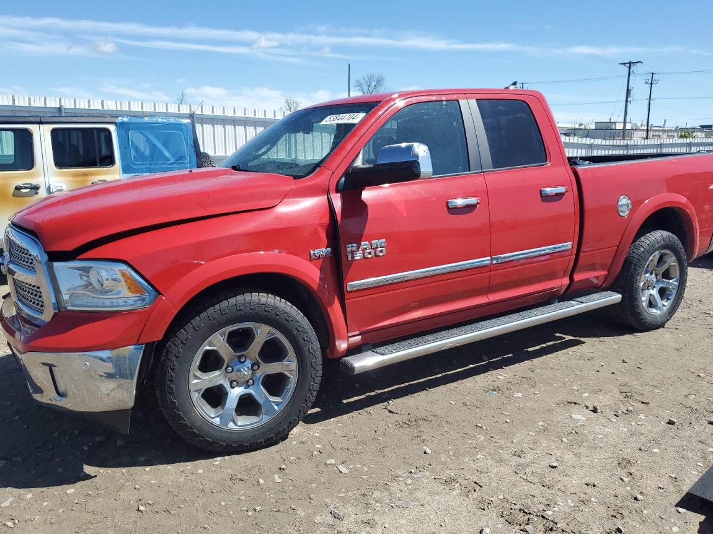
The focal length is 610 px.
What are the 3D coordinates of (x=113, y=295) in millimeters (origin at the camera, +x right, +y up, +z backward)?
(-1193, -138, -2969)

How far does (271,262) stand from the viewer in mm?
3294

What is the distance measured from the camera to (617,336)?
5447mm

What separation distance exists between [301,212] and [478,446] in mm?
1688

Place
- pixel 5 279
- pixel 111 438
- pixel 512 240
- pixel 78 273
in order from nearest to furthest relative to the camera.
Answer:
pixel 78 273, pixel 111 438, pixel 512 240, pixel 5 279

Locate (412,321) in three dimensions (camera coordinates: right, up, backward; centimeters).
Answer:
(37, -36, -399)

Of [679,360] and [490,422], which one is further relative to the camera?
[679,360]

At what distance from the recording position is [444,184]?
3.97 meters

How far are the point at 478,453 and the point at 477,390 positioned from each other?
2.85 feet

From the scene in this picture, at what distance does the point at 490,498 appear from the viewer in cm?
300

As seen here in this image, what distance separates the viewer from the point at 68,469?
3296mm

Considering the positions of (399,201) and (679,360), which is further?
(679,360)

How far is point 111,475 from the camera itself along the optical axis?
10.6 ft

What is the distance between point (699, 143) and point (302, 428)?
42.2 meters

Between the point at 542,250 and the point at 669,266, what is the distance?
1.77m

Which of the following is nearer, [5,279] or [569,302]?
[569,302]

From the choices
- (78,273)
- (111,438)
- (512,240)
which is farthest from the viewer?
(512,240)

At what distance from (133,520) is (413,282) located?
2.04 meters

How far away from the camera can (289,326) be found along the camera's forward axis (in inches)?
133

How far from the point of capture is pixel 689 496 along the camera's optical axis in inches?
118

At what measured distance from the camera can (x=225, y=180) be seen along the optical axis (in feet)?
11.8

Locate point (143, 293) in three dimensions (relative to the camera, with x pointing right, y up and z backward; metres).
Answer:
(-1.06, -0.13, -3.01)

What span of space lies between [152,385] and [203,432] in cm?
39
